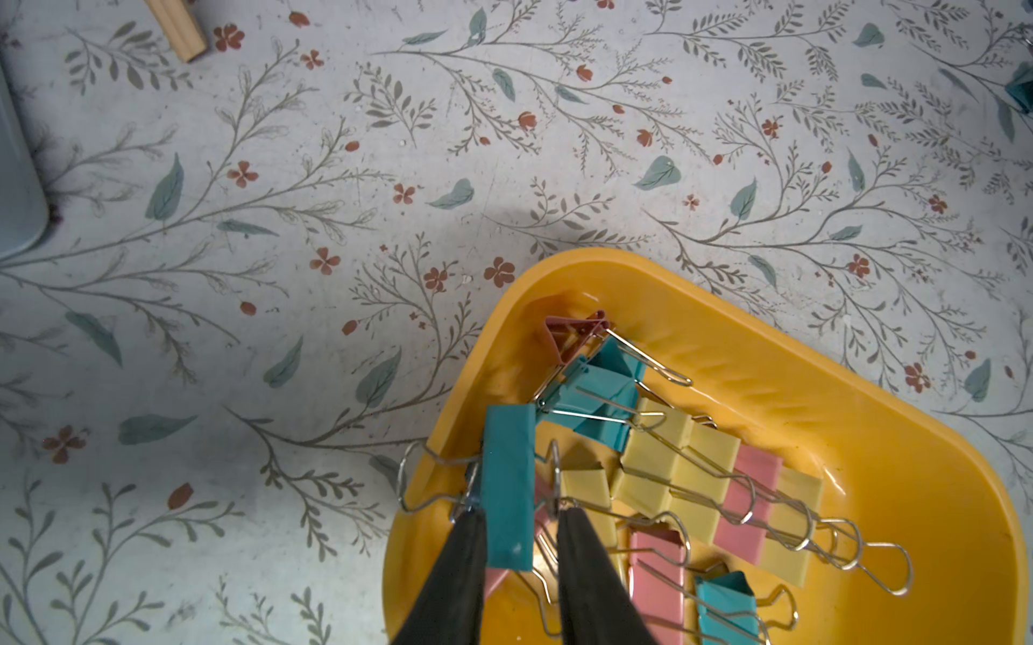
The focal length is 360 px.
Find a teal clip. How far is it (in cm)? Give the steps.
Position in the image: (726, 592)
Opposite edges: (698, 611), (757, 607)
Apparent size = √((757 - 698)² + (611 - 607)²) = 59 px
Physical size ≈ 2.8 cm
Depth = focal length × physical size / apparent size = 360 × 2.8 / 59 = 17.1 cm
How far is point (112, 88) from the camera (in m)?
0.19
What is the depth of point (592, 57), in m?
0.24
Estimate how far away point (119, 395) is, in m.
0.17
